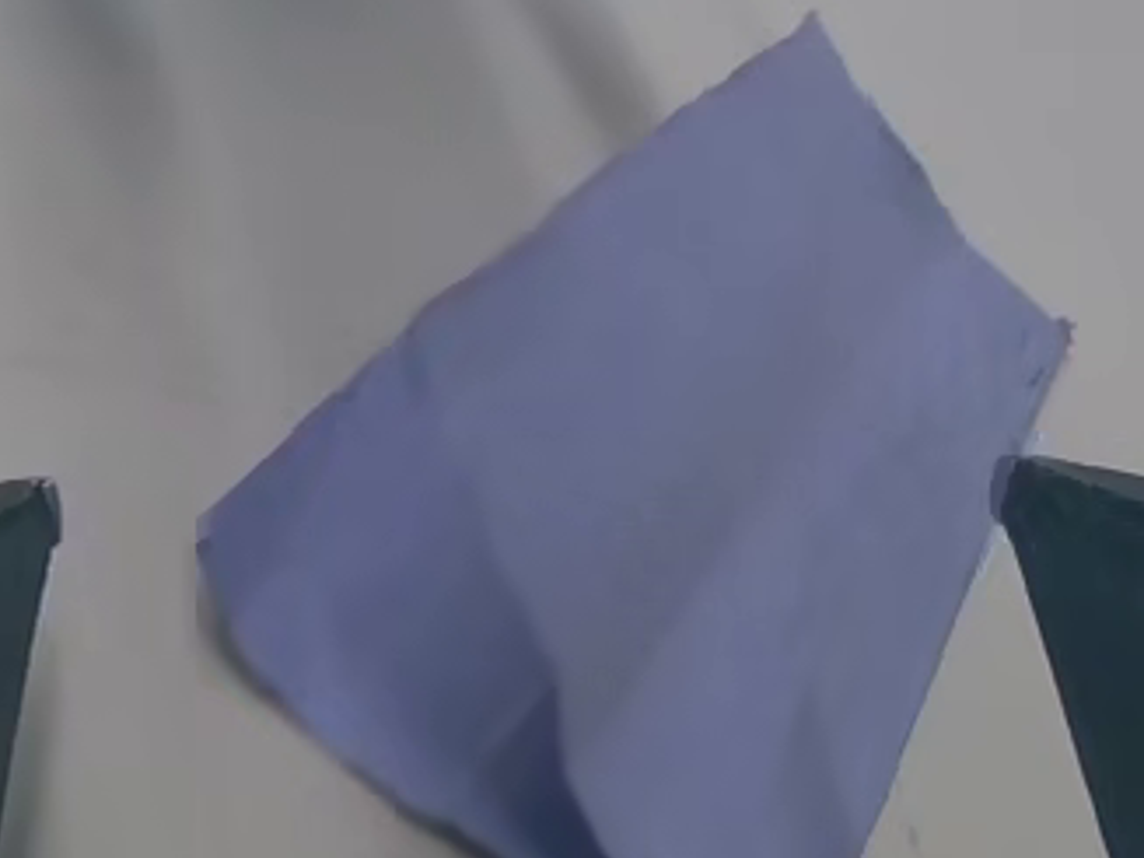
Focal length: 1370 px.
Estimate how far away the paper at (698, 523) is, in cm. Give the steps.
Real size ≈ 7.1 cm
Edge pixels: (466, 279), (905, 741)
Apparent size = sqrt((905 - 466)^2 + (741 - 279)^2) = 637 px
Depth = focal length * real size / apparent size = 1370 * 7.1 / 637 = 15.3 cm
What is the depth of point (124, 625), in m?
0.121
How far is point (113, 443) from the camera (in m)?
0.134
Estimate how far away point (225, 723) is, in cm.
11.8
